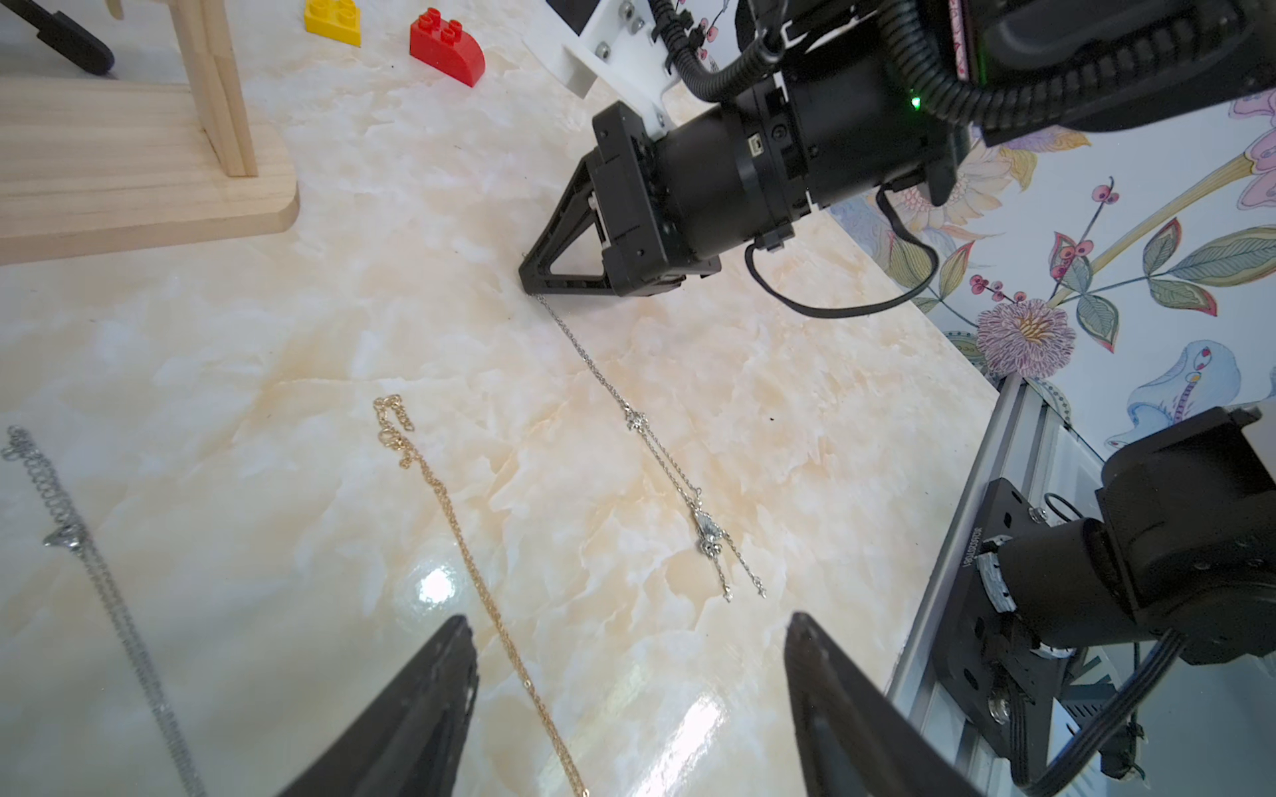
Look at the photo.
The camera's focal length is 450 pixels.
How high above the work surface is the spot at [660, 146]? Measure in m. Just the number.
0.105
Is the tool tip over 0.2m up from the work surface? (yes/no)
No.
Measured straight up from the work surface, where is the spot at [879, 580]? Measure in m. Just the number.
0.000
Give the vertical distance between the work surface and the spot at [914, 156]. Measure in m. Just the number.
0.158
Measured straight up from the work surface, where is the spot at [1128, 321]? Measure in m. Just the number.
0.099
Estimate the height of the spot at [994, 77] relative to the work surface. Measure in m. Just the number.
0.186
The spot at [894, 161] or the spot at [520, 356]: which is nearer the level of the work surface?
spot at [520, 356]
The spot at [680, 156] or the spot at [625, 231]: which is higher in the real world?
spot at [680, 156]
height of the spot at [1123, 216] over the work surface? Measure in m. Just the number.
0.150
